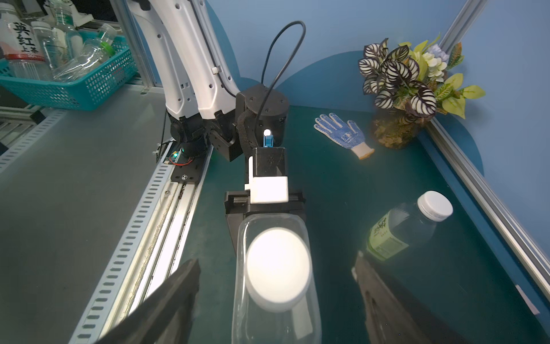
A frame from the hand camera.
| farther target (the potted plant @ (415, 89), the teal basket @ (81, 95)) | teal basket |
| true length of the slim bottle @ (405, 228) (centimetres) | 17.3 |
